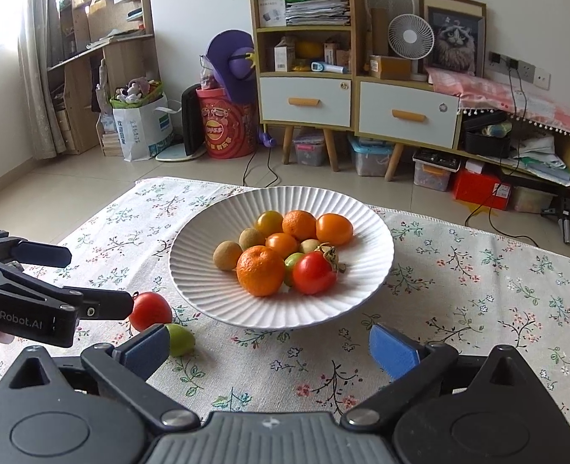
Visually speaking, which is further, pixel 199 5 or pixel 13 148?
pixel 13 148

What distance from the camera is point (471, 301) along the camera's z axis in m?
0.27

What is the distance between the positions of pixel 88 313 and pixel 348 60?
1223mm

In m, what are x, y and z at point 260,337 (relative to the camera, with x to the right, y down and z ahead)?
(-0.019, 0.087, 0.248)

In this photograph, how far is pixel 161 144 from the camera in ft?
5.14

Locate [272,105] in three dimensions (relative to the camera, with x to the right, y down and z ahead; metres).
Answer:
(-0.044, -0.500, 1.173)

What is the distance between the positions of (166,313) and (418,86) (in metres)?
1.05

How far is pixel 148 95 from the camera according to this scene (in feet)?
4.59

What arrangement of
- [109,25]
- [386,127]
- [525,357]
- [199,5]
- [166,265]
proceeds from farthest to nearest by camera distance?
[109,25]
[199,5]
[386,127]
[166,265]
[525,357]

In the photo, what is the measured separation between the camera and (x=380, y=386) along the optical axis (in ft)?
0.68

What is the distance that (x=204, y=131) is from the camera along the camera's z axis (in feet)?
4.68

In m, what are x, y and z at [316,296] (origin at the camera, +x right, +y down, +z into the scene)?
(0.026, 0.053, 0.255)

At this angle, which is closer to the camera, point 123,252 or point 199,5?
point 123,252

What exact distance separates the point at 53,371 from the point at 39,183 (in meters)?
2.11

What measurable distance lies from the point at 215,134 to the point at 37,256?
1.28 meters

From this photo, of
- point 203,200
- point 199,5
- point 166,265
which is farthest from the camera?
point 199,5

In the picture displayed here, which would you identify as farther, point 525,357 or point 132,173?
point 132,173

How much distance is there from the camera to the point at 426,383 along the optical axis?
0.07 m

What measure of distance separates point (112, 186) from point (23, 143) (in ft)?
4.00

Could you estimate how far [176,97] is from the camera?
5.179 ft

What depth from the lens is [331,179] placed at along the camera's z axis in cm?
121.3

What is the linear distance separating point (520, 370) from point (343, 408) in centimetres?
15.9

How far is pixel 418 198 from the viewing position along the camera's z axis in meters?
1.09
